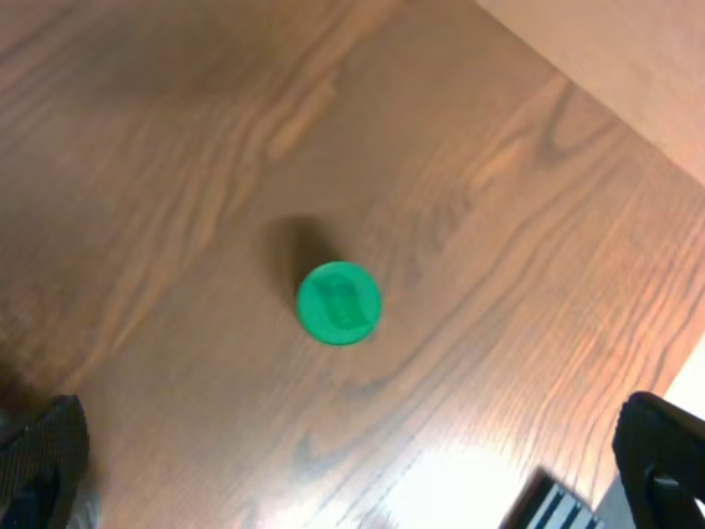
depth of the spot at pixel (601,300)
(in inches)
Answer:
19.0
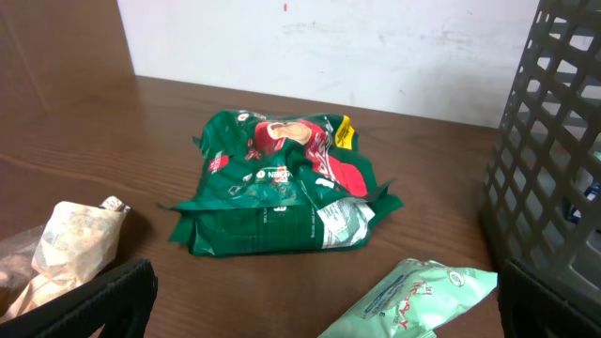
depth of the spot at pixel (55,46)
(in inches)
Answer:
20.9
